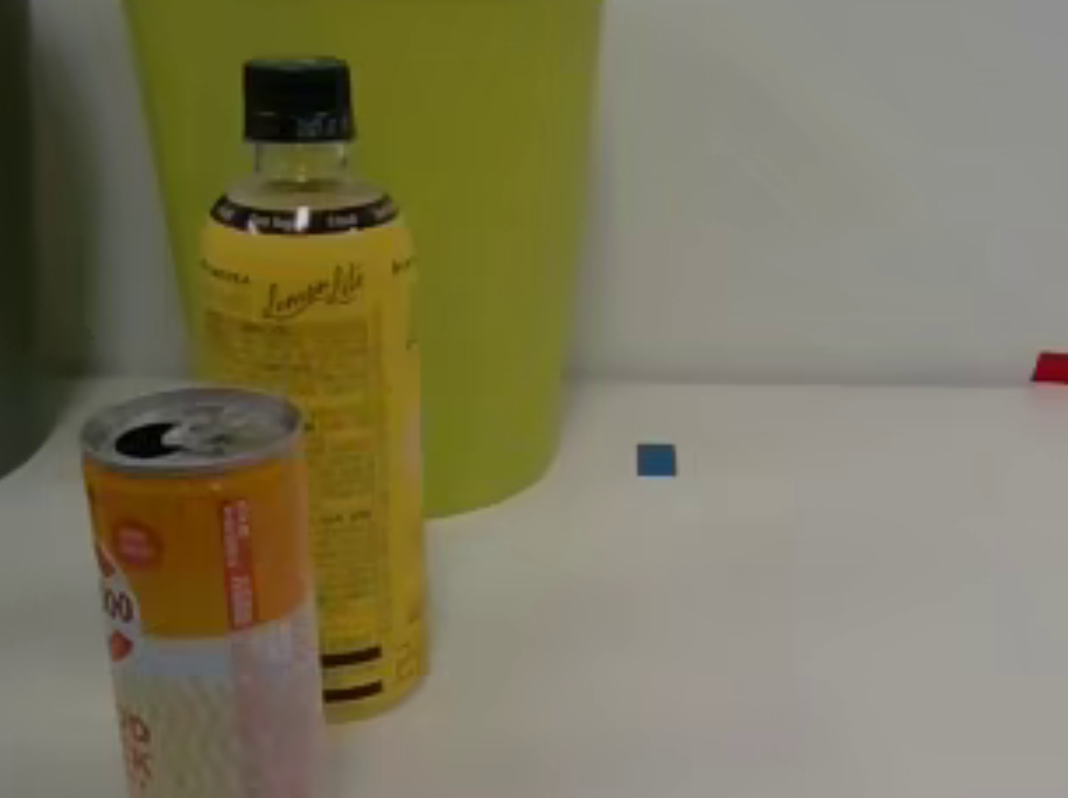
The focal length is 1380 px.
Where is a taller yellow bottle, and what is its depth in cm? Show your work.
Pixel: (313, 285)
Opposite edges: (300, 59), (316, 591)
Span in pixels = sqrt((316 - 300)**2 + (591 - 59)**2) = 532 px
Actual span ~ 15.8 cm
Depth = focal length * actual span / span in pixels = 1380 * 15.8 / 532 = 41.0 cm
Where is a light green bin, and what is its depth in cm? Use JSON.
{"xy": [477, 89], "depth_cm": 50.9}
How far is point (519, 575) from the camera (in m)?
0.546
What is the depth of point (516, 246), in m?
0.555
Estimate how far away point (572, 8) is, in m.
0.527
